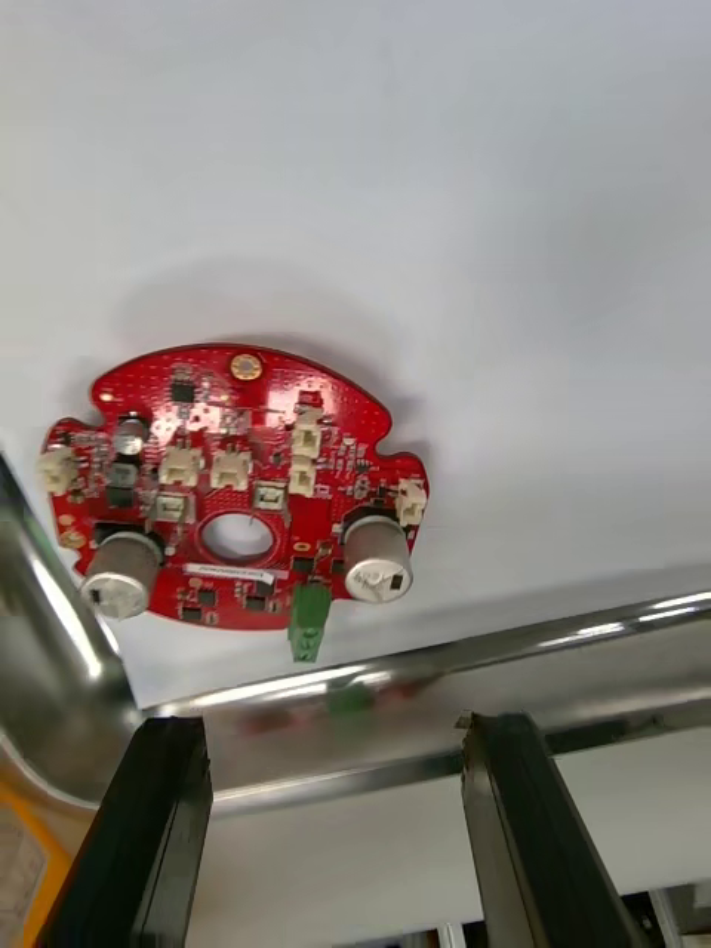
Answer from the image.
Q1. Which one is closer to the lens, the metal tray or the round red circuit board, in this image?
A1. The round red circuit board

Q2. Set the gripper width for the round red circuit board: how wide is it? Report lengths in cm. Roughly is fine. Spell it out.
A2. Nine centimetres

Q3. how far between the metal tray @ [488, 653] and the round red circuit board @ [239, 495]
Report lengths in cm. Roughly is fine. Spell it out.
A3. Nine centimetres

